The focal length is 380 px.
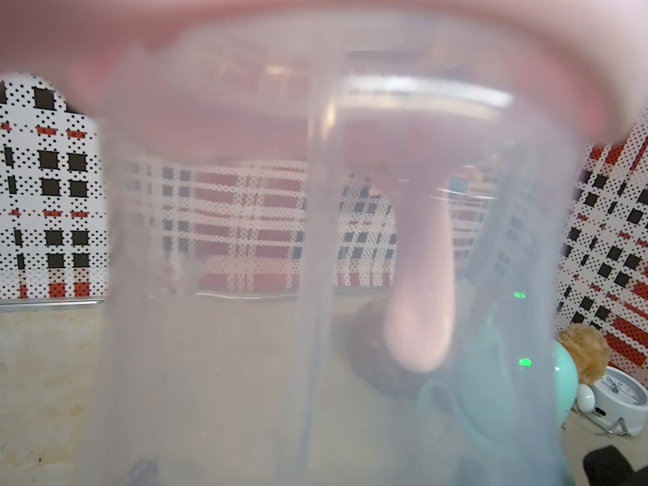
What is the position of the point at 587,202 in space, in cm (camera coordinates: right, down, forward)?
(51.0, -7.2, 77.9)

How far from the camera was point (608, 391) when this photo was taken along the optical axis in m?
0.549

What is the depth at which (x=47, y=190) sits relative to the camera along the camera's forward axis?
1.543 feet

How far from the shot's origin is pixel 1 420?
329 millimetres

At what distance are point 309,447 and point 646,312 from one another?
772mm

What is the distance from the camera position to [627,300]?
0.716 meters

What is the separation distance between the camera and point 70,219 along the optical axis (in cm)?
49.6

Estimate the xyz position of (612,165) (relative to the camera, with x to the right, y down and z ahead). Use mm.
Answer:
(532, -133, 747)

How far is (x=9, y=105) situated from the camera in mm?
416

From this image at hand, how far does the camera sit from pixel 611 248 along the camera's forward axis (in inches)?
29.16

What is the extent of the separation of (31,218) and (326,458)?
506 mm

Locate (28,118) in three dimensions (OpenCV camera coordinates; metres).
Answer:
(-0.343, -0.135, 0.429)

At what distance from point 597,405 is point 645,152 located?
0.431 metres

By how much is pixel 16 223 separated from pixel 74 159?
0.110 metres

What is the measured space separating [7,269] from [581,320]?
977 mm

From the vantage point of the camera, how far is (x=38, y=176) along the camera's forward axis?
45.8cm

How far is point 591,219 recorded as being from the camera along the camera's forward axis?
770 mm
